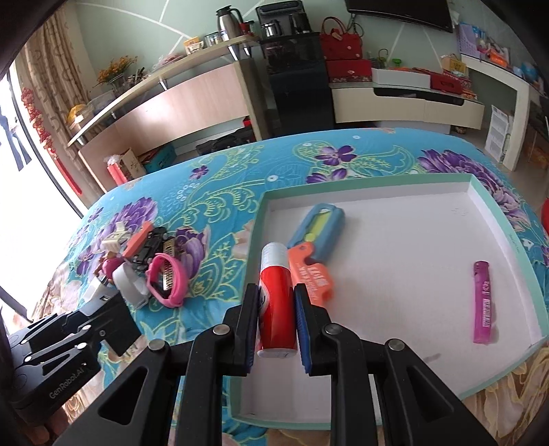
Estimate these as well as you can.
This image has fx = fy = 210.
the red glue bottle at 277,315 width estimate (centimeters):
1.8
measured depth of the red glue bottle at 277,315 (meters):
0.100
